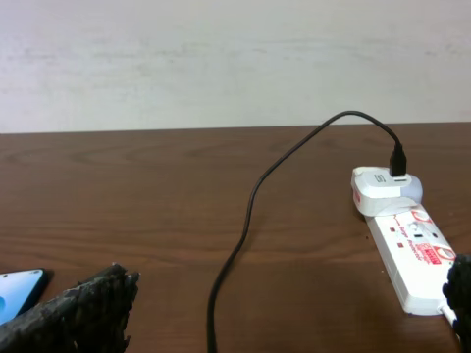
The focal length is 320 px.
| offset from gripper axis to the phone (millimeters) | left: 250; down: 145 |
